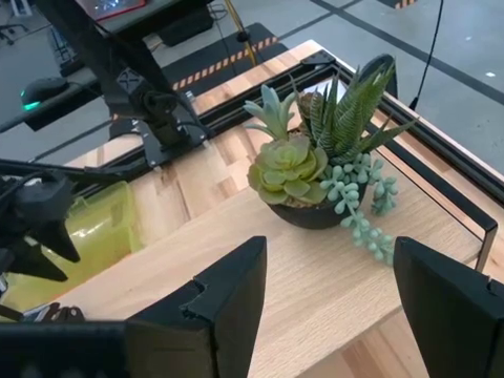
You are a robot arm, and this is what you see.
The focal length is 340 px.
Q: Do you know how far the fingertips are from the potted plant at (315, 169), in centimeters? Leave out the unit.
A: 16.4
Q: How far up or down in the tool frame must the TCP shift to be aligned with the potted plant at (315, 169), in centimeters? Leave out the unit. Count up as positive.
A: -2.3
